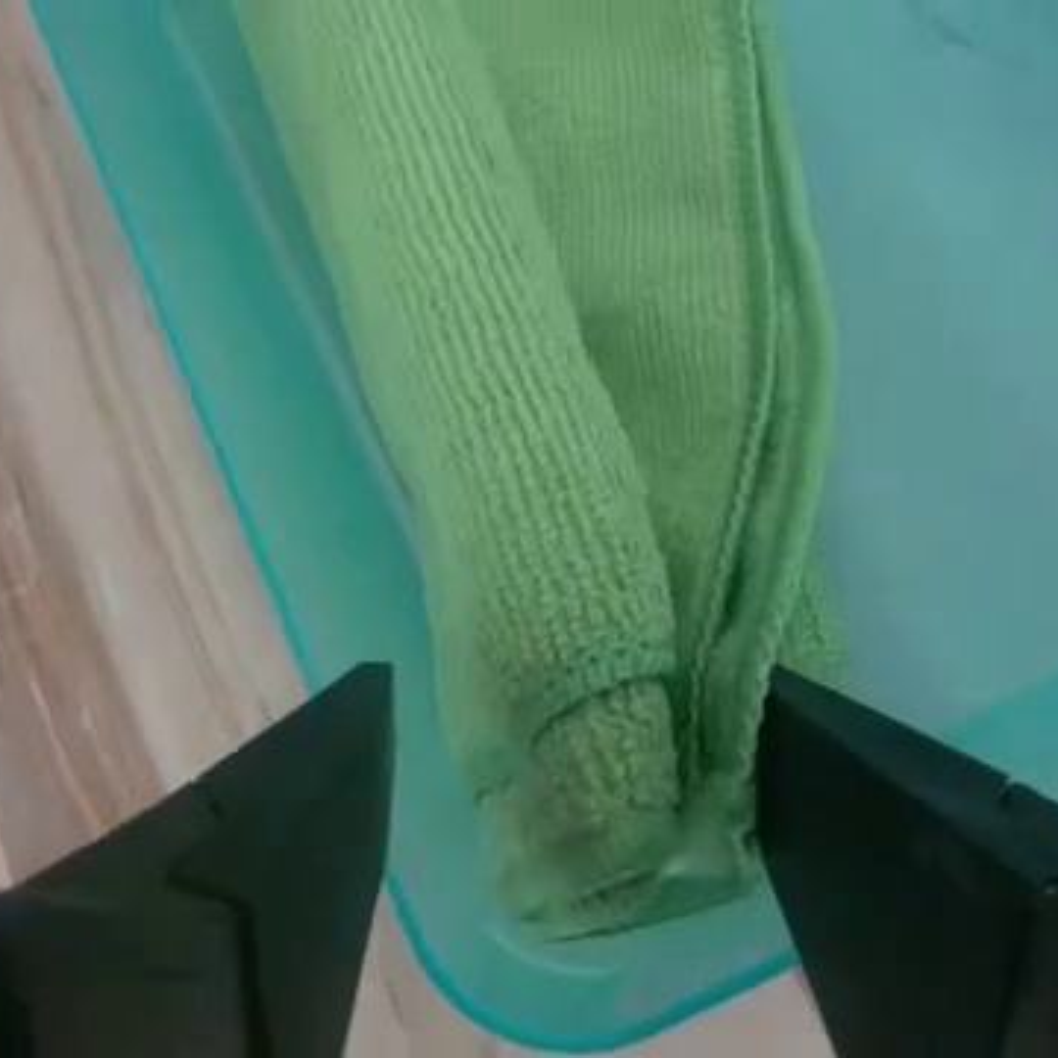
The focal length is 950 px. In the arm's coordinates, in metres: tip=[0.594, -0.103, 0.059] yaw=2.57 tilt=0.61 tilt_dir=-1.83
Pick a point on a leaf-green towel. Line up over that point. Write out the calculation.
Leaf-green towel: pixel (562, 442)
Going straight down, the gripper lands at: (561, 695)
Offset right in the picture ≈ 0.001 m
Offset up in the picture ≈ 0.029 m
Picture right, in the arm's axes = (cos(yaw), sin(yaw)) = (cos(2.57), sin(2.57)) = (-0.841, 0.541)
Picture up, in the arm's axes = (-sin(yaw), cos(yaw)) = (-0.541, -0.841)
Move = offset right × picture right + offset up × picture up = 0.001 × (-0.841, 0.541) + 0.029 × (-0.541, -0.841) = (-0.017, -0.024) m
New position = tip + move = (0.594, -0.103) + (-0.017, -0.024) = (0.577, -0.127) m
Distance to move = √((-0.017)² + (-0.024)²) = 0.029 m
Lined up already (within 0.02 m)? 0.029 ≥ 0.02, so no
